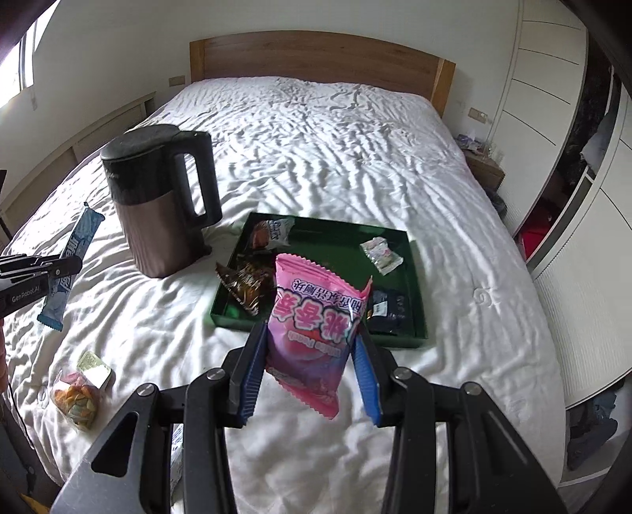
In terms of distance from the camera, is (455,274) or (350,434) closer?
(350,434)

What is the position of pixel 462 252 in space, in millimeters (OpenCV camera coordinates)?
(327, -26, 444)

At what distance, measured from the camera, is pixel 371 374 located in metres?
0.08

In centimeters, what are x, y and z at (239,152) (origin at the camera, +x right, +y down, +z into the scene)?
(-20.4, -33.1, 64.2)

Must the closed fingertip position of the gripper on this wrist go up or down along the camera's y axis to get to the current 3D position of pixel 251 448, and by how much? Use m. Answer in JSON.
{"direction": "down", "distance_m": 0.171}

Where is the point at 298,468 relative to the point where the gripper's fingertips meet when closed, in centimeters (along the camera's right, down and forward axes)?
(-1.3, 19.2, 7.3)

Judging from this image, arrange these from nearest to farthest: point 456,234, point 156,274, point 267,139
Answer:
point 156,274
point 456,234
point 267,139

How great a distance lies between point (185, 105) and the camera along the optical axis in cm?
99.2

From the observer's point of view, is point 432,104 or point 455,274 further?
point 432,104

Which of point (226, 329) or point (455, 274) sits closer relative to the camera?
point (226, 329)

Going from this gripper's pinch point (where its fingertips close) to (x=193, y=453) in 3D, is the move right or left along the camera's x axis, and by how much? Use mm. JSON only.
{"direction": "left", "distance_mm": 29}

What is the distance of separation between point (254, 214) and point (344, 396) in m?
0.34

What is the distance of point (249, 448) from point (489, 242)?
0.62 m

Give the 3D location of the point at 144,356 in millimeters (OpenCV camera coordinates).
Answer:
(-228, 127, 266)

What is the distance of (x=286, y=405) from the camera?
25.2cm

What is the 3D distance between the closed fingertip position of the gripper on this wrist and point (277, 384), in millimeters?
181

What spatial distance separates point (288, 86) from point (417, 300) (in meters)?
1.34

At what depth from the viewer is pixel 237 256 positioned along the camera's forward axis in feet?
1.22

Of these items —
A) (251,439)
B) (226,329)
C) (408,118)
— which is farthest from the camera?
(408,118)

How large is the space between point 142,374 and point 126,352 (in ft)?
0.15

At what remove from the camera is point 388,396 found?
0.220ft

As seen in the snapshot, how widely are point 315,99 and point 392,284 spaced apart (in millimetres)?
1149

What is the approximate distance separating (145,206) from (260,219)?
8.37 inches

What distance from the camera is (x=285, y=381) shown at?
103 millimetres

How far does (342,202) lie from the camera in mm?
510

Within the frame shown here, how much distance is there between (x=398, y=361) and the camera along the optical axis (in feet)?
0.98

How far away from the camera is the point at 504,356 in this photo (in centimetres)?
28.9
